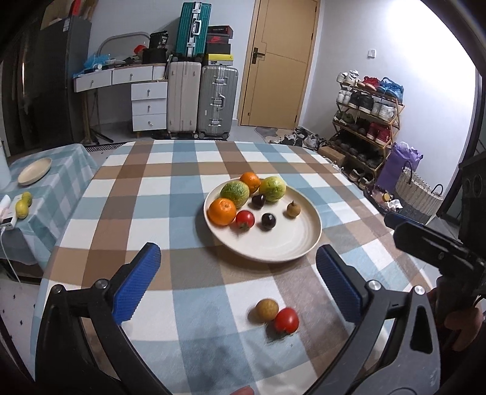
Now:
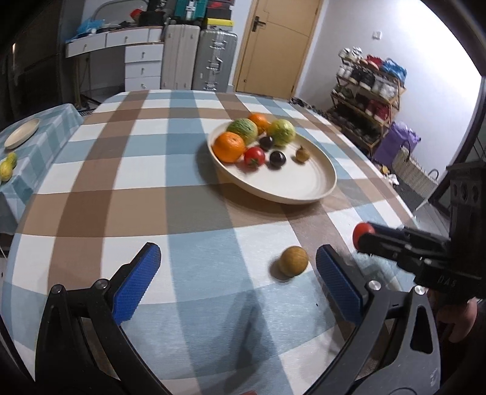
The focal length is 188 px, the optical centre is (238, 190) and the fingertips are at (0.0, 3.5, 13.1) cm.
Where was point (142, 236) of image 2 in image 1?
[151, 291]
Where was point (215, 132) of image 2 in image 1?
[211, 196]
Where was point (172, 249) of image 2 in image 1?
[175, 302]
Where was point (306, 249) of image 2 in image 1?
[286, 301]
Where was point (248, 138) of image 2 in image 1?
[239, 201]
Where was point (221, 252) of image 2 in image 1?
[214, 305]
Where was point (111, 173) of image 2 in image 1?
[123, 234]
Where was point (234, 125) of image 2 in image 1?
[227, 189]
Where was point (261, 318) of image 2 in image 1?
[243, 354]
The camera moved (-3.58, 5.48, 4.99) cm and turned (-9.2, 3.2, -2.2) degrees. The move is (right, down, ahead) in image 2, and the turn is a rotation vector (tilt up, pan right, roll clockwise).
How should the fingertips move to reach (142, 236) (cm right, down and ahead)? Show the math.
Same point in image 1: (151, 291)
Lens distortion: too large to triangulate
Depth by eye ≈ 19.3 cm
Right of the camera ≈ -11.3 cm
Down from the camera ≈ 5.4 cm
From the fingertips = (right, down, depth) − fingertips = (-11.3, 5.4, 19.3) − (0.0, 3.5, 13.1) = (-11.3, 1.9, 6.2) cm
Would closing now pinch that exact spot? no
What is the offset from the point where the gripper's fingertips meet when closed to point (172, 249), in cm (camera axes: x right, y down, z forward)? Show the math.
Same point in image 1: (175, 302)
Lens distortion: too large to triangulate
Depth by eye ≈ 19.4 cm
Right of the camera ≈ -7.4 cm
Down from the camera ≈ 6.7 cm
From the fingertips = (right, down, depth) − fingertips = (-7.4, 6.7, 19.4) − (0.0, 3.5, 13.1) = (-7.4, 3.2, 6.3) cm
Would closing now pinch that exact spot? no
